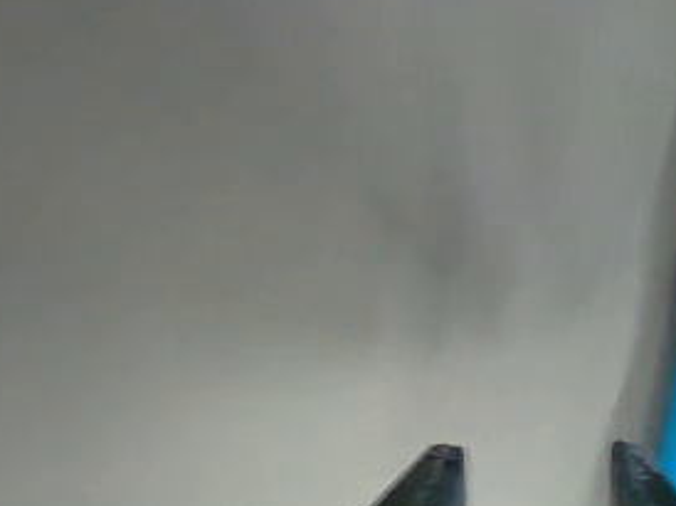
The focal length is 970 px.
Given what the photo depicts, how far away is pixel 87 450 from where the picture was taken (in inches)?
6.60

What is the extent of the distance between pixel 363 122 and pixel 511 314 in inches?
1.72

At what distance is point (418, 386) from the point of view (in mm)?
169

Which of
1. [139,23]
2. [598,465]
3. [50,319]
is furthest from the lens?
[598,465]

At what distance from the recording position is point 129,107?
14.0 cm

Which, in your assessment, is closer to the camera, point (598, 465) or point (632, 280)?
point (632, 280)

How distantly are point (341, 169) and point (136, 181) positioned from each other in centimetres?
2.9

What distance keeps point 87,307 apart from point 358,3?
0.061 metres

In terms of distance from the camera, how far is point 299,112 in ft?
0.467

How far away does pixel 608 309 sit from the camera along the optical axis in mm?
166

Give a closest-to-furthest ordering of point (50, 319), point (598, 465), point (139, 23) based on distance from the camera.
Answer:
point (139, 23) → point (50, 319) → point (598, 465)

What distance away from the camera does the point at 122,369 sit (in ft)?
0.528

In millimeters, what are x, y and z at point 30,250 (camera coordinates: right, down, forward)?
(-43, 0, 150)

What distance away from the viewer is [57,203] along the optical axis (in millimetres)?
146

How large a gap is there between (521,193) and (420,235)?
0.057ft

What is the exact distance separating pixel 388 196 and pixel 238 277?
0.087 feet

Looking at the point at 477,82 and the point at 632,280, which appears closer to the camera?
the point at 477,82

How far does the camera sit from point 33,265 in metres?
0.151

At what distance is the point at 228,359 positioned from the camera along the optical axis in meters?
0.162

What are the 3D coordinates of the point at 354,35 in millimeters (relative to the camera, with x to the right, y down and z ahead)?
(3, -30, 138)

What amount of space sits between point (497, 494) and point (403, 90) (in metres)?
0.085

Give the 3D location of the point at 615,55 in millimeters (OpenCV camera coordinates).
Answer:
(42, -30, 143)
